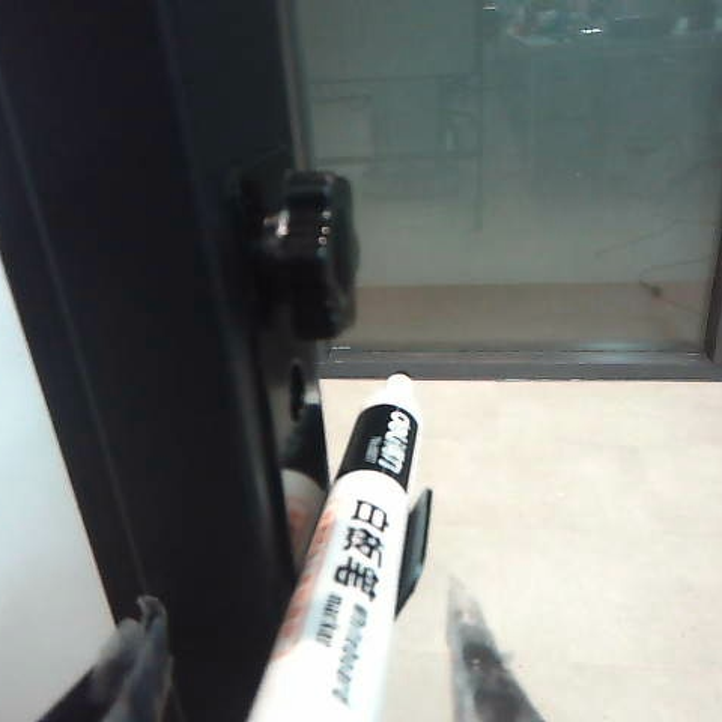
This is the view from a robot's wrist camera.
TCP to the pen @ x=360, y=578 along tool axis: 0.2 in
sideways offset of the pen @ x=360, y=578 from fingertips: 0.3 in right
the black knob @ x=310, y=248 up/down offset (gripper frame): 1.9 in up
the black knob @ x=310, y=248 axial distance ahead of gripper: 0.7 in
